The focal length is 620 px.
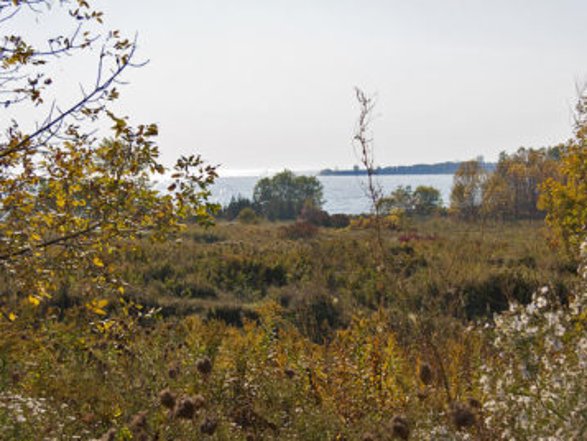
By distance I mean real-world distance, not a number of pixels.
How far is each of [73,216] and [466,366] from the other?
11.5ft

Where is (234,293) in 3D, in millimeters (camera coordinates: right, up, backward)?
(-1519, -1906, -16053)

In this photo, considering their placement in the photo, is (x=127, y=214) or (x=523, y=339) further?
(x=127, y=214)

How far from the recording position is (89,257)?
5.18m

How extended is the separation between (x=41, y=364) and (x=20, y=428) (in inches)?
79.1

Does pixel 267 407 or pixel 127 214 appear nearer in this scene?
pixel 267 407

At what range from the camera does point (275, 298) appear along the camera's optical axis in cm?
1502

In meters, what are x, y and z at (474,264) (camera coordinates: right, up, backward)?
(4.62, -1.12, -15.61)

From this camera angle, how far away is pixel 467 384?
465 centimetres

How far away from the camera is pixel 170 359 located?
4618 millimetres

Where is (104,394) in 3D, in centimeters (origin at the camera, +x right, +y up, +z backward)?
(-117, -108, -385)

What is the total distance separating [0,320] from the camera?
4.89m

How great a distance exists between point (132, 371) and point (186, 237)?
2098 centimetres

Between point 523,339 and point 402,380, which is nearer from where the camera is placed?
point 523,339

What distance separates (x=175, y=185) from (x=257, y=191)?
5127 cm

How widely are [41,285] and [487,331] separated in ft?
14.8

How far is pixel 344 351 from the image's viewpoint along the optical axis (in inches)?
244

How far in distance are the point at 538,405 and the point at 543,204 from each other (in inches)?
611

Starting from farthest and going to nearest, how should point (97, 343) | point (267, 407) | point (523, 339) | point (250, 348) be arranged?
1. point (250, 348)
2. point (97, 343)
3. point (267, 407)
4. point (523, 339)

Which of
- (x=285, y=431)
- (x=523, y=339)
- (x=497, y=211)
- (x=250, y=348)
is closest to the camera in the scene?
(x=523, y=339)

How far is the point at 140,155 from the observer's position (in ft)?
16.1

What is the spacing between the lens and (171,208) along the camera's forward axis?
4979mm

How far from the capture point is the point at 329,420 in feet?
10.6
